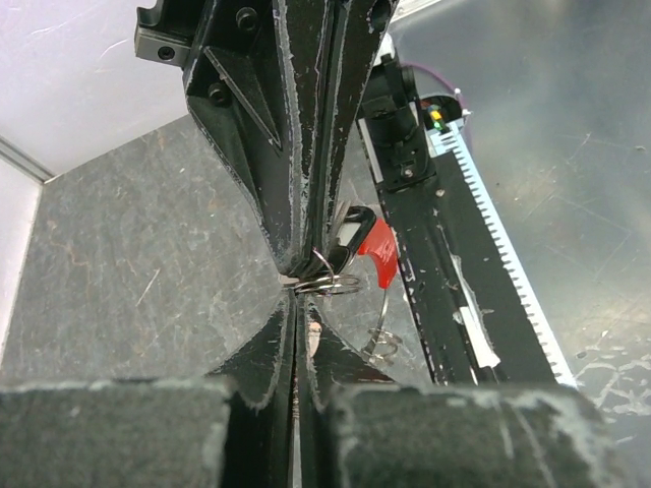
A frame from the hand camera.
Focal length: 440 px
Looking through the camera, the spot at [399, 181] is about 60 cm away.
Measured point to point, the spot at [316, 232] and the spot at [453, 71] are 63 cm apart.
The distance of the spot at [70, 364] from the spot at [399, 181] is about 58 cm.
Seen from the camera, the spot at [70, 364] lies at a depth of 67 cm.
The camera sees the spot at [247, 194] at a depth of 15 cm.
The spot at [619, 165] is at a depth of 52 cm.
